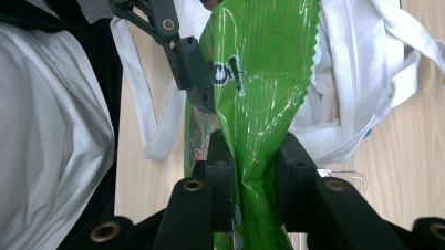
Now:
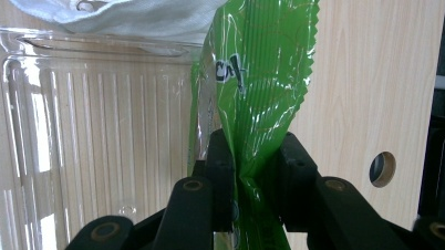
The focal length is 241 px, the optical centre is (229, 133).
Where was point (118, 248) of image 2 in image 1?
on the gripper
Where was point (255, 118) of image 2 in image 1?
moved
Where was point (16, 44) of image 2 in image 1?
hidden
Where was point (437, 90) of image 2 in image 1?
out of view
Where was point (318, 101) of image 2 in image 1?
[420, 193]
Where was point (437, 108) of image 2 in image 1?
out of view
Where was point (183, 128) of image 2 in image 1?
hidden
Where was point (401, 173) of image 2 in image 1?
out of view
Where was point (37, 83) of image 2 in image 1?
hidden
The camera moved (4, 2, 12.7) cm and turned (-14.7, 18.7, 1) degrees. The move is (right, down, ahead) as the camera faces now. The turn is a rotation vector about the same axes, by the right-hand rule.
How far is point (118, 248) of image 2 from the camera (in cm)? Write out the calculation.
Match in image 1: it moves with the camera, so can't triangulate
Depth by eye ≈ 5.1 cm
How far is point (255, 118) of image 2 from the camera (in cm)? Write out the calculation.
Match in image 1: it moved, so can't triangulate
Depth by eye ≈ 7.3 cm
